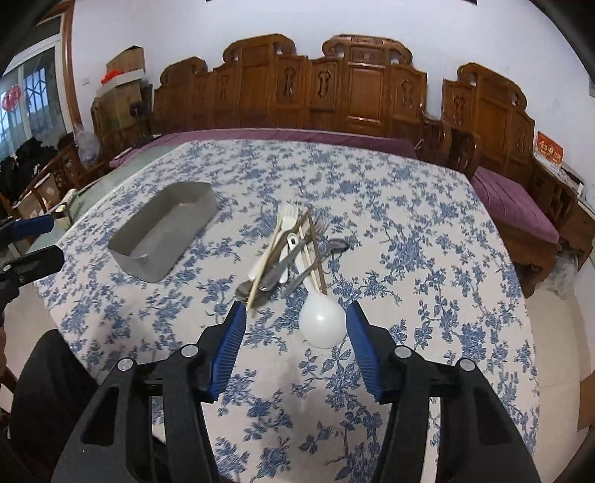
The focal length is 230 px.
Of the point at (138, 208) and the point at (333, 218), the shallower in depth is the point at (333, 218).
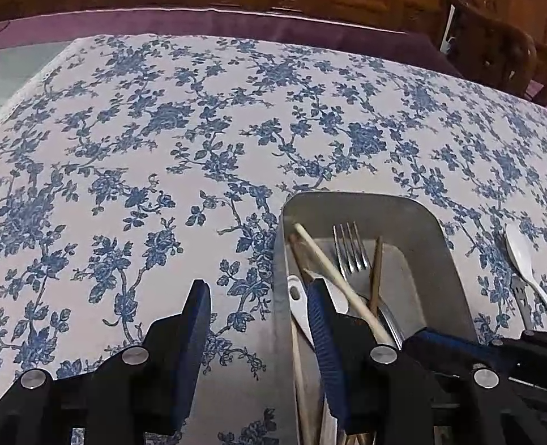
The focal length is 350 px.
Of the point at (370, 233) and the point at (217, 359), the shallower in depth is the point at (217, 359).
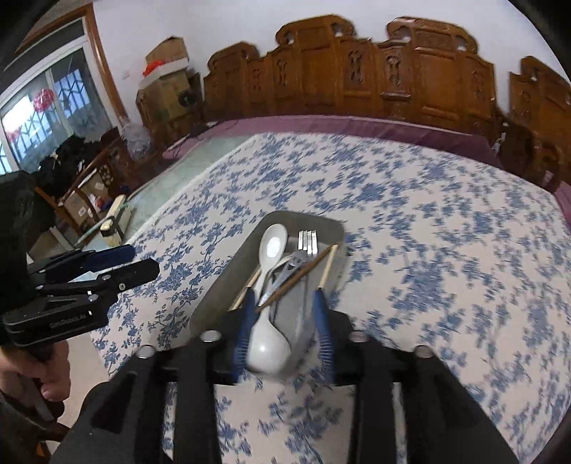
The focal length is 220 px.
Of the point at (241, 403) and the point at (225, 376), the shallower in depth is the point at (225, 376).
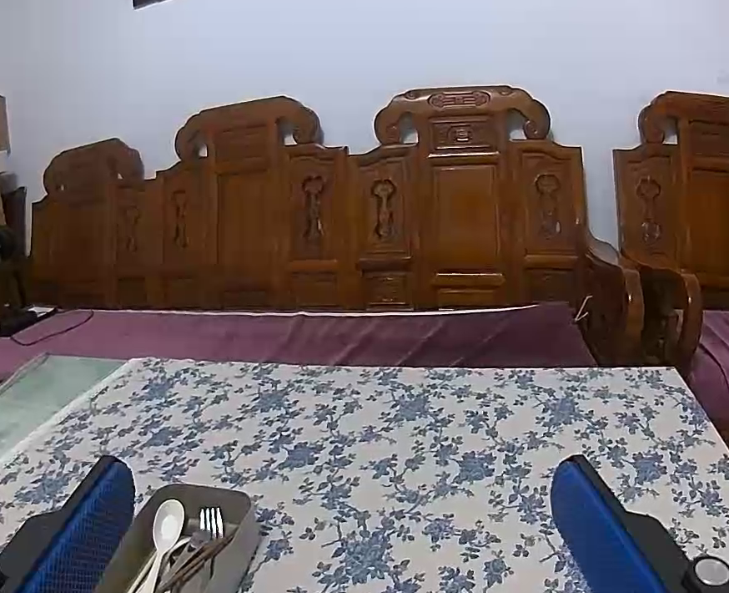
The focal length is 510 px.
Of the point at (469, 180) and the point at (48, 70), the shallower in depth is the point at (469, 180).
